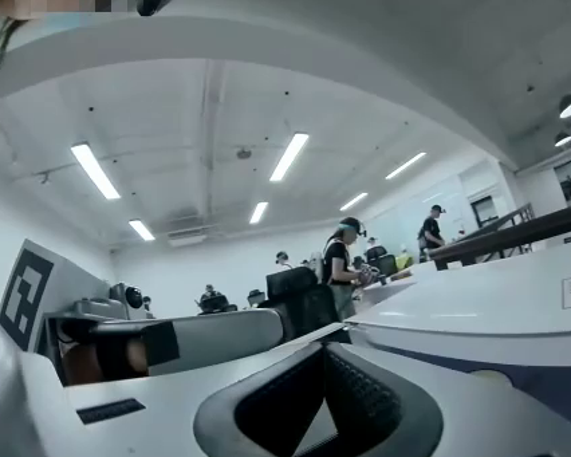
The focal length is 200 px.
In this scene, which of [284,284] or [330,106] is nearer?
[284,284]

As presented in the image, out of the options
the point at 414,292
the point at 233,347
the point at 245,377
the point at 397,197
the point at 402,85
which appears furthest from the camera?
the point at 397,197

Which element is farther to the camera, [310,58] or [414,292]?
[310,58]

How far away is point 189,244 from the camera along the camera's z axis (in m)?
5.041

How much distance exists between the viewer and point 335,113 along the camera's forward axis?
309.1 cm

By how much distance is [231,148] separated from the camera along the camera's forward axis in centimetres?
340.1

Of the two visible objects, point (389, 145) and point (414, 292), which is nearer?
point (414, 292)

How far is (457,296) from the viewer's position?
0.181 meters

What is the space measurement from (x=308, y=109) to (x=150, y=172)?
9.092ft

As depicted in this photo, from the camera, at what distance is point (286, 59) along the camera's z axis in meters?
0.902

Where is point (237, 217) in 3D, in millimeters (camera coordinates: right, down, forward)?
(-1258, -285, 5420)

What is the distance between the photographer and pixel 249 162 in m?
3.917

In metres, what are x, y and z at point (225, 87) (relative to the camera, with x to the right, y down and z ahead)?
(-0.796, -1.726, 2.280)

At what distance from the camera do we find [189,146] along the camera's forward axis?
9.522 ft

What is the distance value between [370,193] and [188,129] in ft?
14.181

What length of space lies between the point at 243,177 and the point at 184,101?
218.2 cm

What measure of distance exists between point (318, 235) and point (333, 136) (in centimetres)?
269.9

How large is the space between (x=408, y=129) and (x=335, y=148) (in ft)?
5.358

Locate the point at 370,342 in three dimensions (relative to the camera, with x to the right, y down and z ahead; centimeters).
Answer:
(10.7, 15.2, 22.6)

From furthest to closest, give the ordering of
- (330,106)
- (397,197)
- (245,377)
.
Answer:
(397,197)
(330,106)
(245,377)

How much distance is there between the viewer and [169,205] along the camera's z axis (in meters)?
4.299

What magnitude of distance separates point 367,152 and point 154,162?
161.80 inches

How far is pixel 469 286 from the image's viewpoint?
0.638 ft
